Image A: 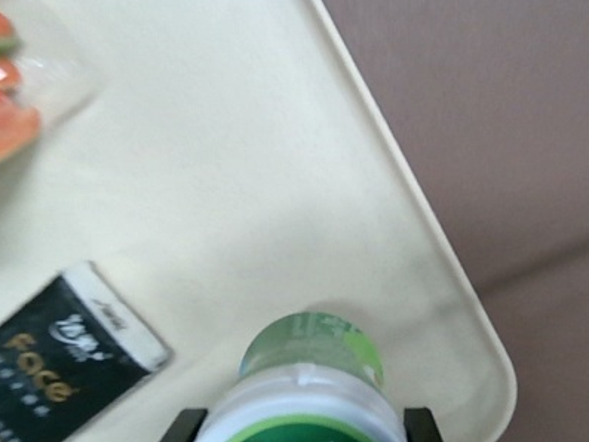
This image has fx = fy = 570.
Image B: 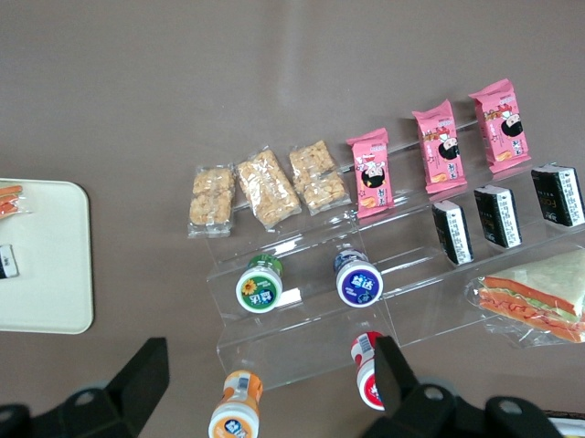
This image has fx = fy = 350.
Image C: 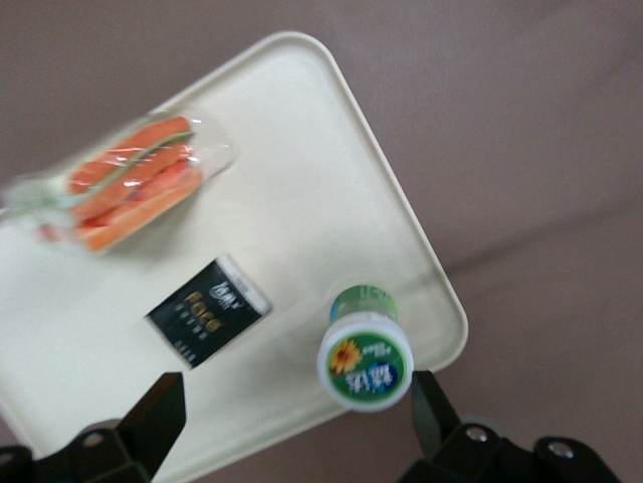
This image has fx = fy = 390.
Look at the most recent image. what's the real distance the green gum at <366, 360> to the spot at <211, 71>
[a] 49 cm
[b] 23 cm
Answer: [b] 23 cm
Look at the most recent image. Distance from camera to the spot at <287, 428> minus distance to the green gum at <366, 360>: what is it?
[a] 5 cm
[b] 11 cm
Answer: [b] 11 cm
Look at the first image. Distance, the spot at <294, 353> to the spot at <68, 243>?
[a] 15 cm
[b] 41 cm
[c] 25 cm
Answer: [a] 15 cm
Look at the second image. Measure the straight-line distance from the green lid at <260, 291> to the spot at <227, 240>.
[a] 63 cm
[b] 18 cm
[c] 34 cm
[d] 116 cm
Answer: [b] 18 cm
